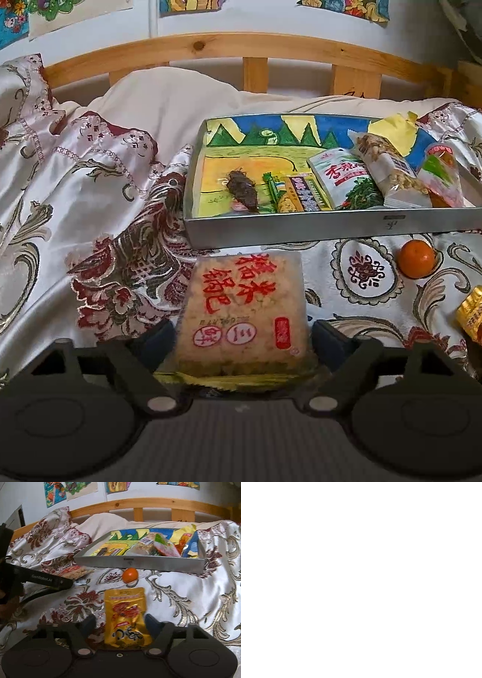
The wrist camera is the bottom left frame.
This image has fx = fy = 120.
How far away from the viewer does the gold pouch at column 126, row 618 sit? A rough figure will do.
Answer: Estimated at 15cm.
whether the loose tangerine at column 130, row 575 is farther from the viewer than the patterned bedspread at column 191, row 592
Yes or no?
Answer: Yes.
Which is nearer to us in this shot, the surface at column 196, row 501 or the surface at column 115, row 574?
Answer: The surface at column 115, row 574 is closer to the camera.
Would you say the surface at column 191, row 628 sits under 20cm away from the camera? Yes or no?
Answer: Yes.
